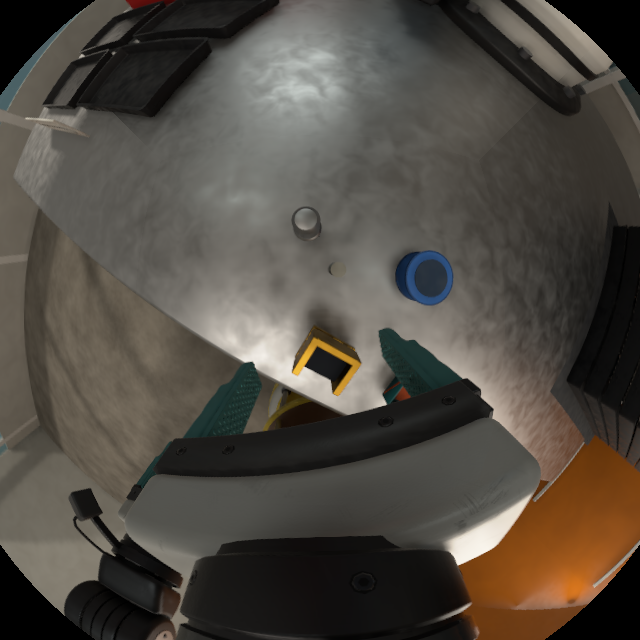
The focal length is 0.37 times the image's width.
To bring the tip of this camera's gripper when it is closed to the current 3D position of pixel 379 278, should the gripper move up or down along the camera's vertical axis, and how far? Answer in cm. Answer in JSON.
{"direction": "up", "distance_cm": 11.6}

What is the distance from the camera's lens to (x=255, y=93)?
35.6cm

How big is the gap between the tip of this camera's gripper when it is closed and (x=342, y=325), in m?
0.309

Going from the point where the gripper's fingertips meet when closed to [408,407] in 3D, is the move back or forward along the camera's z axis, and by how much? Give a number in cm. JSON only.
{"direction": "back", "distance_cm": 11.8}

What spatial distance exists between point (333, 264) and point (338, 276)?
0.071 ft

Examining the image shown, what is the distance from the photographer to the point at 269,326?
0.484 m

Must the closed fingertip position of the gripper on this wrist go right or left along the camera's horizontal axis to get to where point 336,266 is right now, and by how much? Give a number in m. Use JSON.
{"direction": "right", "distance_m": 0.029}

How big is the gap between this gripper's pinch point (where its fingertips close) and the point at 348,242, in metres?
0.329

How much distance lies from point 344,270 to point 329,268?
43 mm

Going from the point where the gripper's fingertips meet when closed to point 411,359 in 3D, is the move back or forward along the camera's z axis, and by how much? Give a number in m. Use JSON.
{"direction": "back", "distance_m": 0.065}

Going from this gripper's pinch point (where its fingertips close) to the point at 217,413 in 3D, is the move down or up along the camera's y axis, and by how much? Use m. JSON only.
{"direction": "down", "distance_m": 0.018}

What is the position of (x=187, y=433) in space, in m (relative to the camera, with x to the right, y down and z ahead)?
(-0.065, 0.056, 0.094)

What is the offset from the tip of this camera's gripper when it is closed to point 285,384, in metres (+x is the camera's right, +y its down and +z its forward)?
(-0.077, 0.114, 0.333)

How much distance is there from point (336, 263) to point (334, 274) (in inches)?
0.73

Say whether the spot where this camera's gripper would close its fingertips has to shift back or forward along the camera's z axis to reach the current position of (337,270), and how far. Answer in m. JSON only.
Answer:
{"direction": "forward", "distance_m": 0.200}

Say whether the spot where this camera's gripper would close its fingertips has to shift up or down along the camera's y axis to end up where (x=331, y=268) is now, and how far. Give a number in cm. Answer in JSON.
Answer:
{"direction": "up", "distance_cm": 11.6}

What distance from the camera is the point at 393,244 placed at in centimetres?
45.1

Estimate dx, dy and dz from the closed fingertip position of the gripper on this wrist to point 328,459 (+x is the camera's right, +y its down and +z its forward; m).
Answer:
(0.004, 0.005, -0.129)

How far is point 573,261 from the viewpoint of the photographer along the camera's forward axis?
0.455 m

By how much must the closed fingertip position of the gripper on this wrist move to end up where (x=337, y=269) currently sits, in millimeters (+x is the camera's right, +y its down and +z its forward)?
(30, -115, 200)
